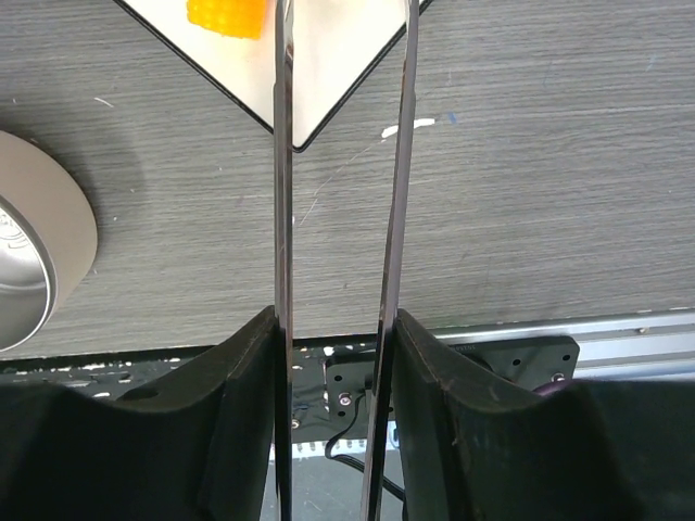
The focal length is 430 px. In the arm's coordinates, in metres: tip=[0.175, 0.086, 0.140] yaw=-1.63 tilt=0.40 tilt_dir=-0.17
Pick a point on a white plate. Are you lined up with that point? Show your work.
White plate: pixel (343, 37)
Where the gripper would land: (329, 196)
Error right in the picture ≈ 0.009 m
Error up in the picture ≈ 0.089 m
Picture right, in the arm's axes = (cos(yaw), sin(yaw)) = (cos(-1.63), sin(-1.63)) = (-0.059, -0.998)
Picture up, in the arm's axes = (-sin(yaw), cos(yaw)) = (0.998, -0.059)
Move = error right × picture right + error up × picture up = 0.009 × (-0.059, -0.998) + 0.089 × (0.998, -0.059) = (0.088, -0.014) m
New position = tip + move = (0.175, 0.086) + (0.088, -0.014) = (0.263, 0.072) m
Distance to move = √(0.088² + (-0.014)²) = 0.089 m
Lined up (within 0.02 m)? 0.089 ≥ 0.02, so no
